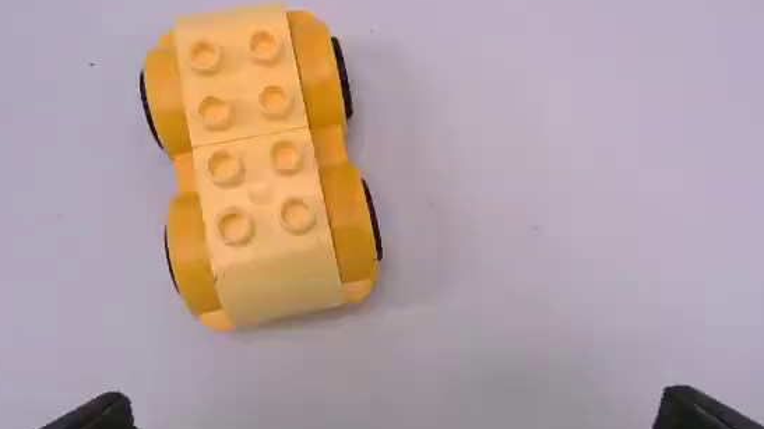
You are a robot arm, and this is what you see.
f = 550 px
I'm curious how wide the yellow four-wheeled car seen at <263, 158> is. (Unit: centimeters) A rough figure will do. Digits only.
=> 5
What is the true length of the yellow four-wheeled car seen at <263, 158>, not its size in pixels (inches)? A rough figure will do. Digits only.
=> 3
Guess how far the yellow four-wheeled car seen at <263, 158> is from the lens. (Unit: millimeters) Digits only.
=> 146
